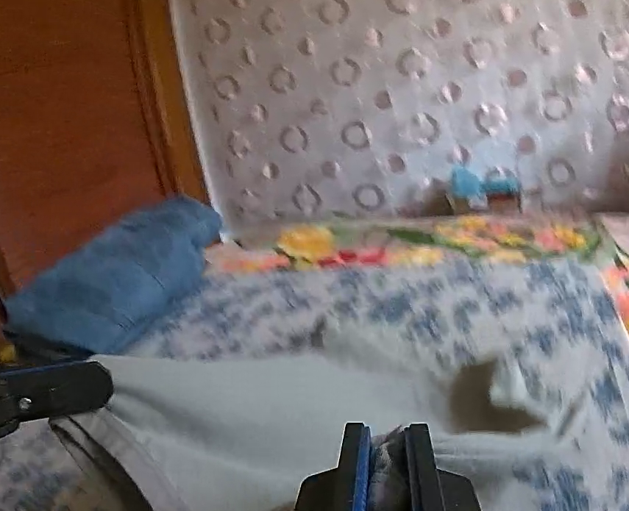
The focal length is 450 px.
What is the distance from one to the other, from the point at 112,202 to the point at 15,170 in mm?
339

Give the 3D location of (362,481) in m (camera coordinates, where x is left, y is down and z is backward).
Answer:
(-0.009, 0.047, -0.088)

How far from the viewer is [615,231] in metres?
1.157

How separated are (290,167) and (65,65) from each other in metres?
1.381

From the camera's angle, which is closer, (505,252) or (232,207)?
(505,252)

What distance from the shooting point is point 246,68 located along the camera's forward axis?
7.145ft

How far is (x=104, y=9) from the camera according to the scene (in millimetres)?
1137

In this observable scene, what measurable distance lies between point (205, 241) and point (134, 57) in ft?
3.266

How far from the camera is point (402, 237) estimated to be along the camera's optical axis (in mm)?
1363

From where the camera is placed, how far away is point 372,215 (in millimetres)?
2234

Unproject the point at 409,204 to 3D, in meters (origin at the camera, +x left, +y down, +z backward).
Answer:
(-0.441, -0.245, -2.150)

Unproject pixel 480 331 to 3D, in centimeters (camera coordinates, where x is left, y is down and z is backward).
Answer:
(-16.2, 7.3, -43.0)

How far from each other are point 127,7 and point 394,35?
115.4cm

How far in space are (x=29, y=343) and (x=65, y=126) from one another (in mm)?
794

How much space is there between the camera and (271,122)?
224.2 centimetres

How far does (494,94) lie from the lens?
6.008ft

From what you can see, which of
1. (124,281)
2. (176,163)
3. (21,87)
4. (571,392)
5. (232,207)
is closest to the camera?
(571,392)

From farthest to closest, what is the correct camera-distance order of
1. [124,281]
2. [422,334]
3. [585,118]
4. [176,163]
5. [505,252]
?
1. [585,118]
2. [176,163]
3. [505,252]
4. [124,281]
5. [422,334]

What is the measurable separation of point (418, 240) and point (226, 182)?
1.423 m

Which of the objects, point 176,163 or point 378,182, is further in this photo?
point 378,182

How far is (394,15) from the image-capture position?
6.058ft

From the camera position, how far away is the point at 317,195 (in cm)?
229.8

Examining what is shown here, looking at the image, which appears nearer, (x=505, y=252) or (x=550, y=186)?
(x=505, y=252)
